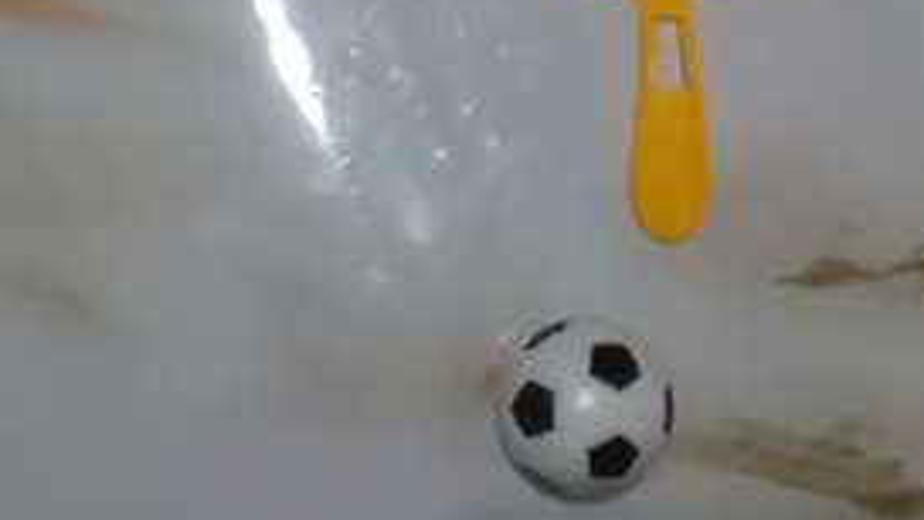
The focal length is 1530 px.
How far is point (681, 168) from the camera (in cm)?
32.6
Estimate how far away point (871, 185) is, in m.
0.327
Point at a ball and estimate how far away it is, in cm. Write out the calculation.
Position in the image: (585, 409)
Opposite edges: (505, 370), (663, 449)
Size in the image = sqrt((663 - 505)^2 + (449 - 370)^2) = 177 px
Real size: about 3.6 cm
Depth = focal length * real size / size in the image = 1530 * 3.6 / 177 = 31.1 cm
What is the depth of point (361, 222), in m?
0.327
